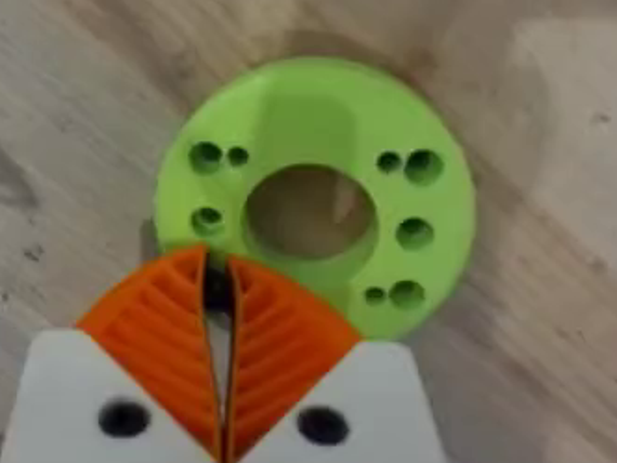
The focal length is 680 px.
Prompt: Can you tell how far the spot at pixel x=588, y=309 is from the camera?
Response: 222 mm.

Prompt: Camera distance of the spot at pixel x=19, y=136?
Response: 202 mm.

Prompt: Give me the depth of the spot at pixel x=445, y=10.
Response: 189 mm.

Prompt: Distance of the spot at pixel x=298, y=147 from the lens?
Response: 184 mm.

